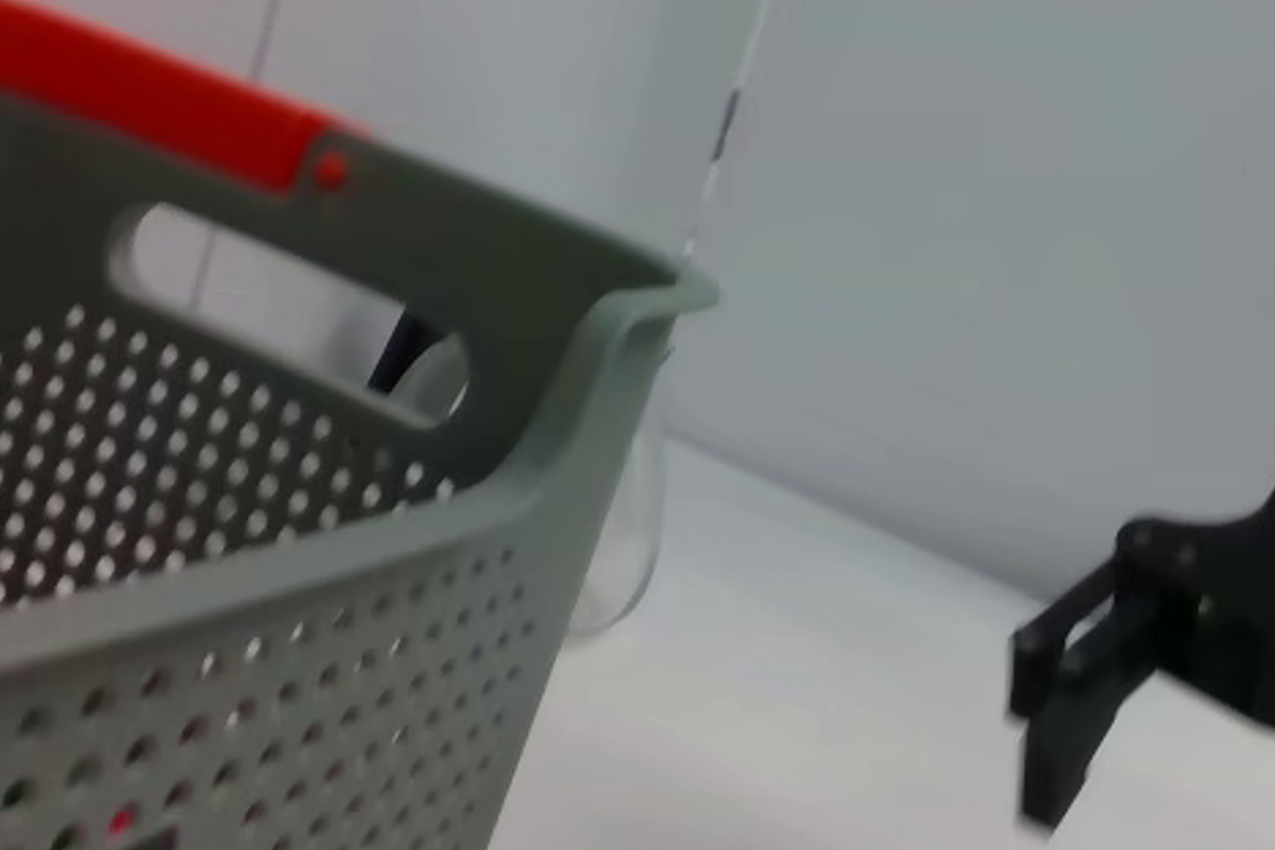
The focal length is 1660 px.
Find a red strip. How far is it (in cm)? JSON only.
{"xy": [126, 83], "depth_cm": 43.6}
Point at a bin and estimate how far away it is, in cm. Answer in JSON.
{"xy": [260, 489], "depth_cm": 42.4}
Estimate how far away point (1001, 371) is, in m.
0.877
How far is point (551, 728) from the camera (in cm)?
54.3
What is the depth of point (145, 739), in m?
0.226
